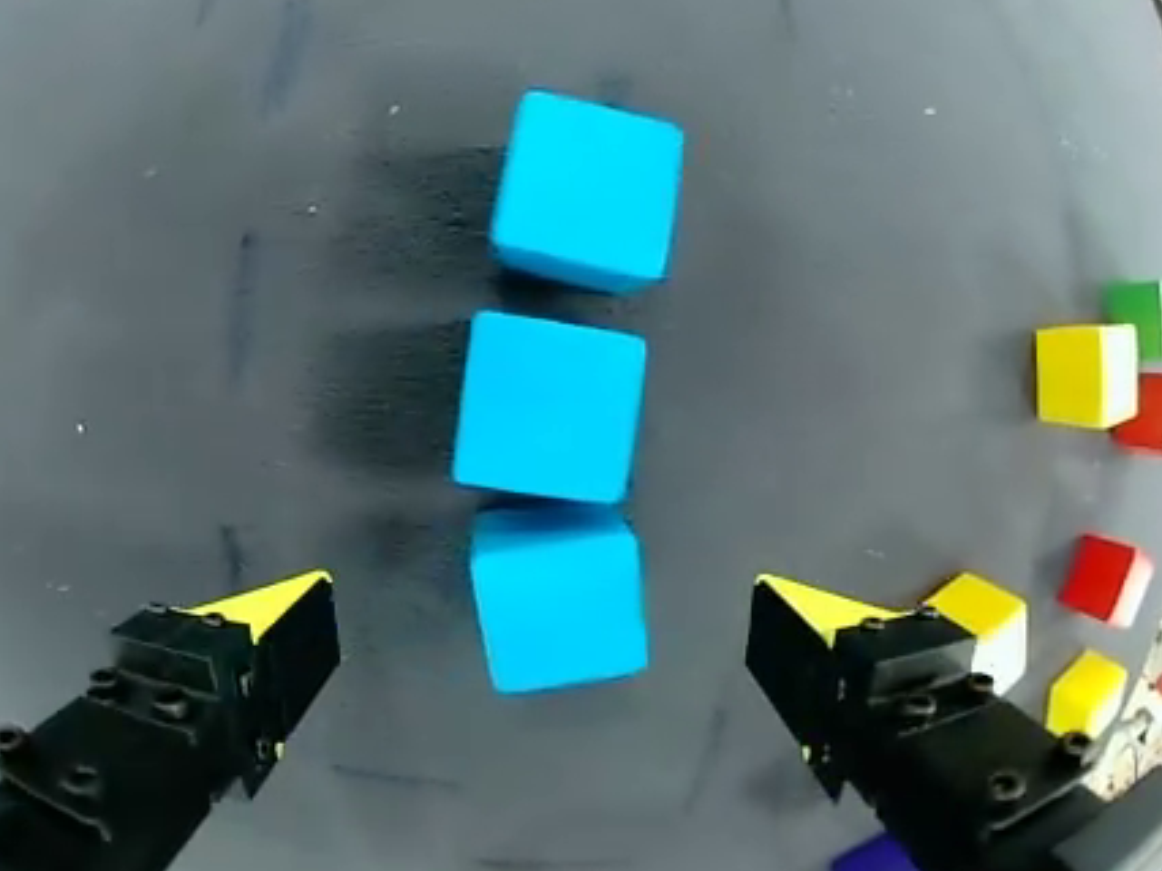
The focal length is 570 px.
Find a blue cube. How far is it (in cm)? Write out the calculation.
Location: (589, 172)
Edge pixels: (502, 176), (672, 212)
Size in the image = sqrt((672 - 502)**2 + (212 - 176)**2) = 174 px
Actual size ~ 3.0 cm
Distance from the camera = focal length * actual size / size in the image = 570 * 3.0 / 174 = 9.8 cm
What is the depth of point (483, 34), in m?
0.123
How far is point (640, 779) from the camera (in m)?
0.133
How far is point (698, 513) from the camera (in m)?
0.130
